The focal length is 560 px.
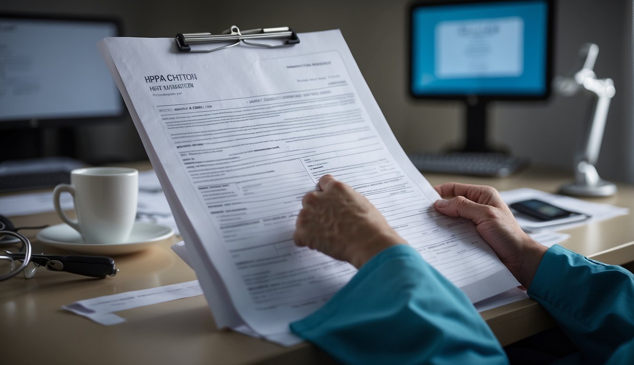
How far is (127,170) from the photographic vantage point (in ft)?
2.59

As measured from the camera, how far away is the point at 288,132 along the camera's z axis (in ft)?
2.13

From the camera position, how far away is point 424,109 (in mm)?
2029

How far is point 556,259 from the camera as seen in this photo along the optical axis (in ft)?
2.04

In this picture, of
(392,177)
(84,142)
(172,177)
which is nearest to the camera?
(172,177)

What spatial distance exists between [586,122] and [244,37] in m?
0.85

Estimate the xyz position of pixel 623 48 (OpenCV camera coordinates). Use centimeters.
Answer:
(82, -36, 150)

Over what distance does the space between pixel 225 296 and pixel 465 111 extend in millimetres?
1399

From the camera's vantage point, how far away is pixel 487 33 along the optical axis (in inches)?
61.1

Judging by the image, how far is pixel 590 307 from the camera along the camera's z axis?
59 centimetres

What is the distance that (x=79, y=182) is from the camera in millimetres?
746

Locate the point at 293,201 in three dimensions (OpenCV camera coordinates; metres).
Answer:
(-0.02, 0.02, 0.60)

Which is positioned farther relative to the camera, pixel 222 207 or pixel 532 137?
pixel 532 137

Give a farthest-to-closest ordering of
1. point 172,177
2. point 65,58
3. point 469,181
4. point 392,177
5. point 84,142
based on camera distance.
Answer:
point 84,142 → point 65,58 → point 469,181 → point 392,177 → point 172,177

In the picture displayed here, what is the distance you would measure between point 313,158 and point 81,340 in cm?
30

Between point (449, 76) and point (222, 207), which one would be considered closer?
point (222, 207)

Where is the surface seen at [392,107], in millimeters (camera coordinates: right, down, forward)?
(276, -276, 2043)

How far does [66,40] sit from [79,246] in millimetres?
989

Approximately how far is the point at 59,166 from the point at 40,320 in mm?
1052

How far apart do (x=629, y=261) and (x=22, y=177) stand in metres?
1.21

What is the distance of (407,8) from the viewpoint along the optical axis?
1.68 metres

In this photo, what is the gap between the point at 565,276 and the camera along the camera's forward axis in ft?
1.98

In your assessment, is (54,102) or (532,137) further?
(532,137)
